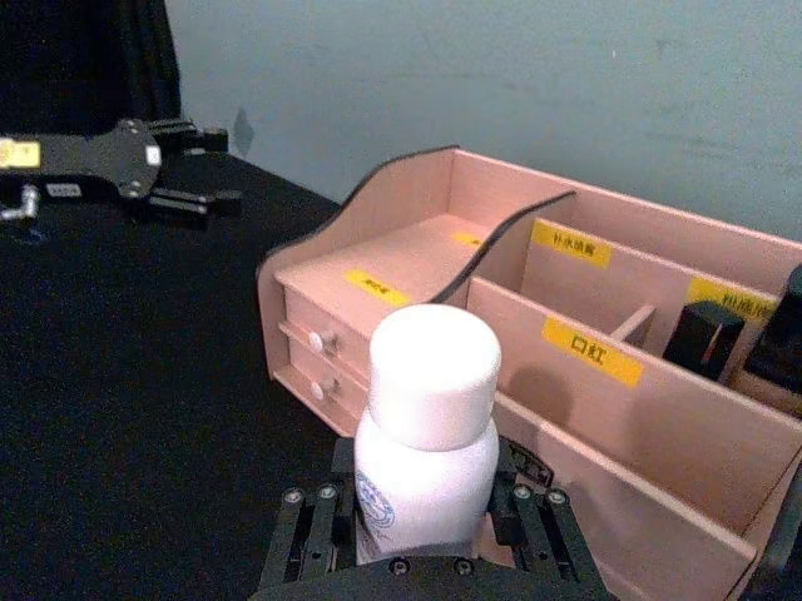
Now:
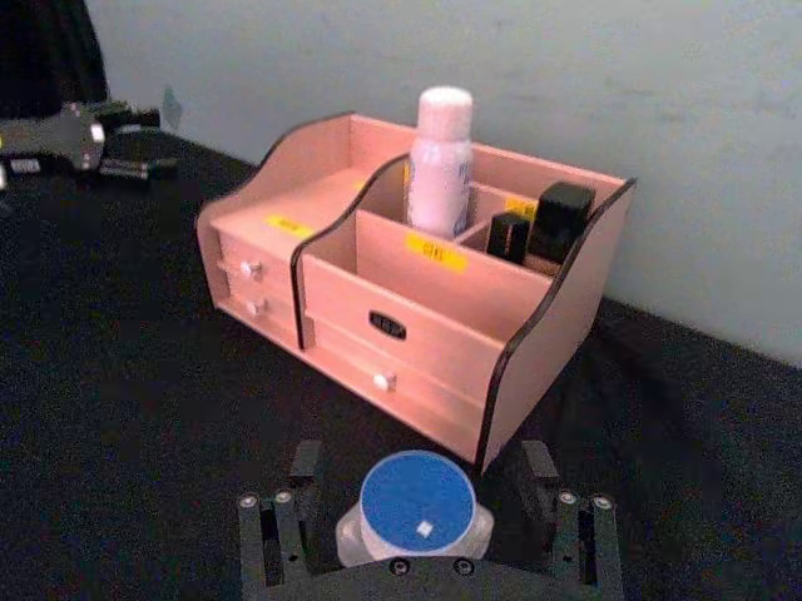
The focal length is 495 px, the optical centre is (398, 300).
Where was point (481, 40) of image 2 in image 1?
[634, 65]
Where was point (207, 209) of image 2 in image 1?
[273, 257]
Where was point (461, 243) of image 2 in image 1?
[628, 340]
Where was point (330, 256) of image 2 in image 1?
hidden
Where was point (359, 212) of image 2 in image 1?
[475, 279]
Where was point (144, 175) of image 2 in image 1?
[202, 209]
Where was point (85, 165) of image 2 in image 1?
[133, 194]
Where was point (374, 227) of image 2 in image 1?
[496, 302]
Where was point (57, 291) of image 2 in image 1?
[88, 335]
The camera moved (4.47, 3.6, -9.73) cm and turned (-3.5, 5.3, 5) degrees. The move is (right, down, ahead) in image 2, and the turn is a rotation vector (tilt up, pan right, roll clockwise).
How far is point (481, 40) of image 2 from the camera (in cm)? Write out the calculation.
Match in image 1: (634, 65)
Lens distortion: small
With the camera's turn undone = (634, 65) rotated by (3.5, -5.3, -5) degrees = (564, 19)
Disparity in x = 564 − 481 = 83 px
Pixels from centre = 564 − 398 = 166 px
Depth = (focal length × move right − pixels from centre × move ahead) / disparity = (495 × 4.47 − 166 × (-9.73)) / 83 = (2212.65 − (-1615.18)) / 83 = 3827.83 / 83 = 46.1 cm
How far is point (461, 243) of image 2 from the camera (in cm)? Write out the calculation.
Match in image 1: (628, 340)
Lens distortion: small
With the camera's turn undone = (628, 340) rotated by (3.5, -5.3, -5) degrees = (575, 291)
Disparity in x = 575 − 461 = 114 px
Pixels from centre = 575 − 398 = 177 px
Depth = (focal length × move right − pixels from centre × move ahead) / disparity = (495 × 4.47 − 177 × (-9.73)) / 114 = (2212.65 − (-1722.21)) / 114 = 3934.86 / 114 = 34.5 cm
